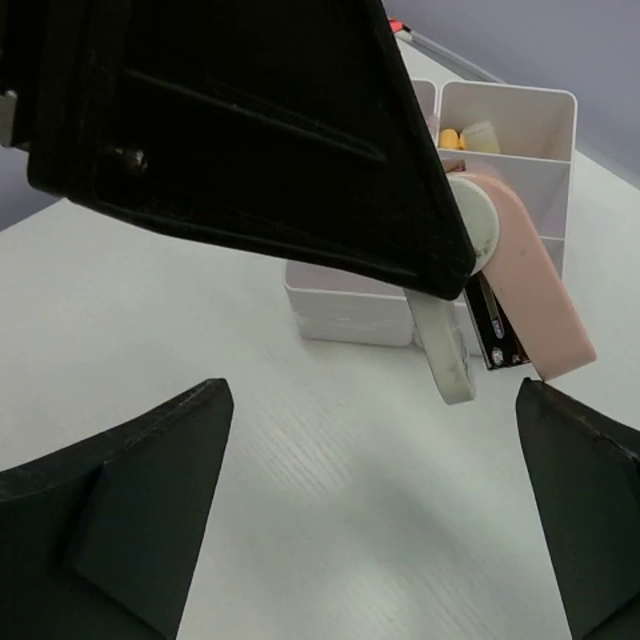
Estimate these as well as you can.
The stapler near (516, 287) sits forty-nine millimetres from the gripper's fingertips.
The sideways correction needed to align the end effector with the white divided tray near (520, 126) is one hundred ten millimetres right.
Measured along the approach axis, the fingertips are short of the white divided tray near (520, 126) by two hundred eighty-two millimetres.
